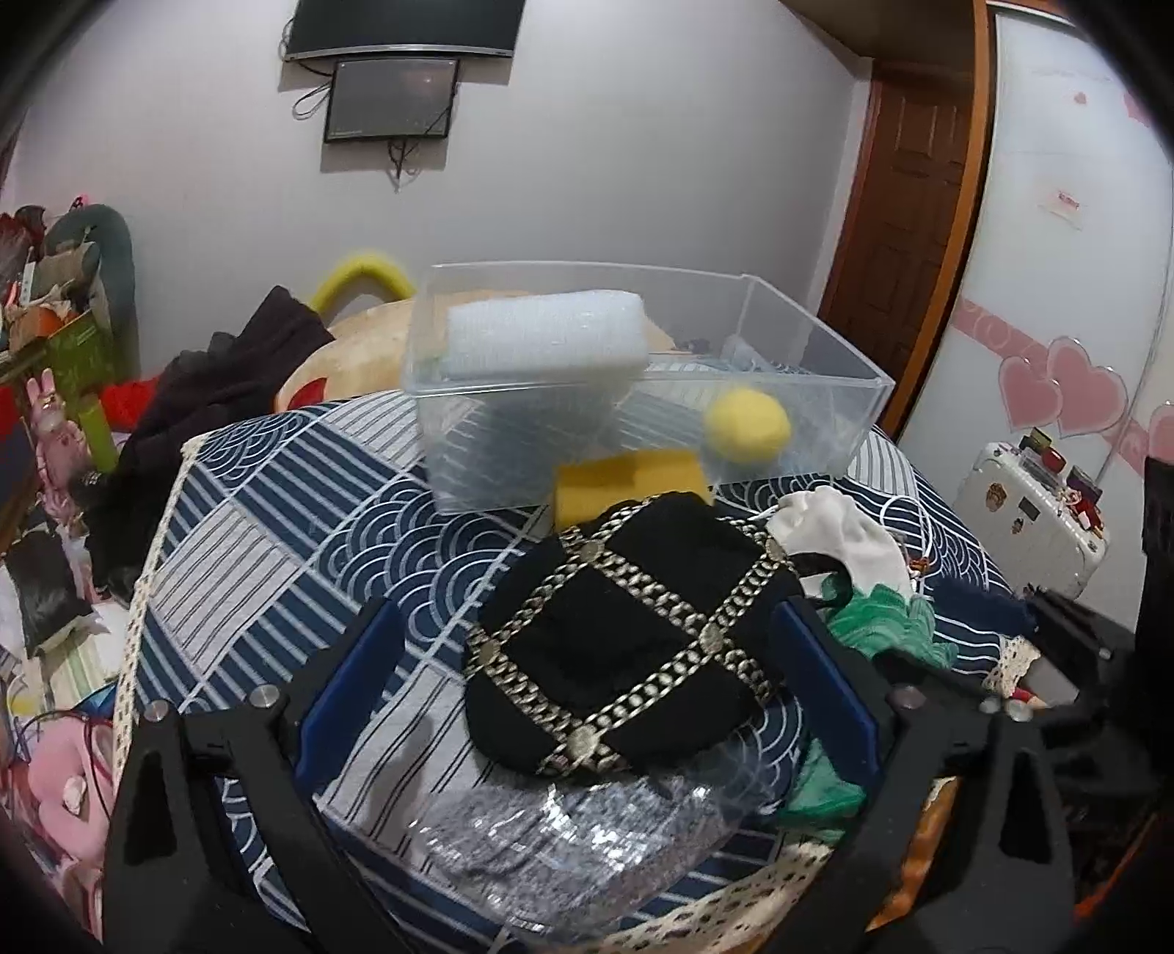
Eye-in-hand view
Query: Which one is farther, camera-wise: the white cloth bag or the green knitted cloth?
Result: The white cloth bag
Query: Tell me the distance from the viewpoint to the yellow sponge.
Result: Roughly 193 millimeters
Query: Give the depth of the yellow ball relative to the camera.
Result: Roughly 211 millimeters
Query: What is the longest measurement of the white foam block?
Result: Roughly 78 millimeters
